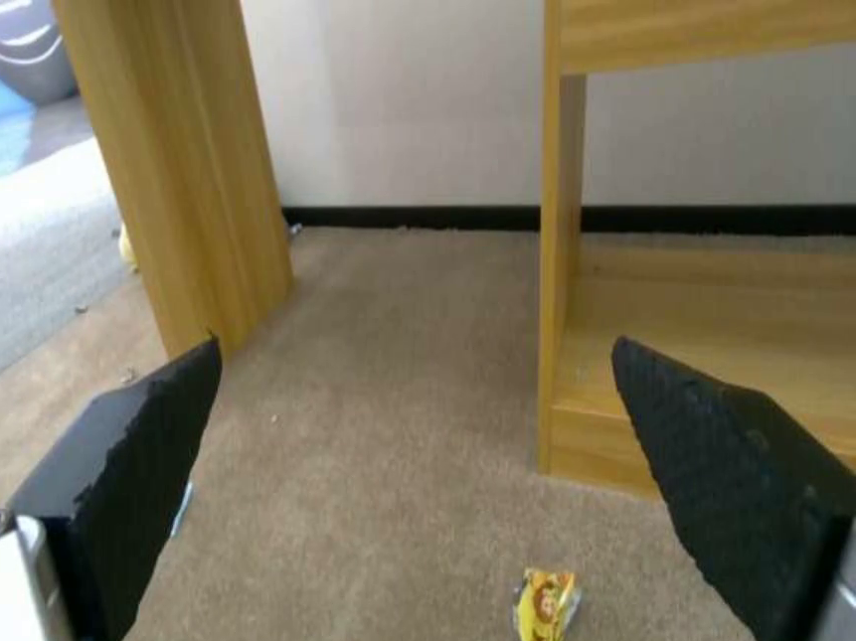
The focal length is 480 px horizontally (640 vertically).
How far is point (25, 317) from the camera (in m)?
1.371
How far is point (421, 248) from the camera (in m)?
1.224
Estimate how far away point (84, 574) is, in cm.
7.4
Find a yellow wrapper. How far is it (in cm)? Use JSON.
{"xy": [545, 617], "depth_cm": 50.3}
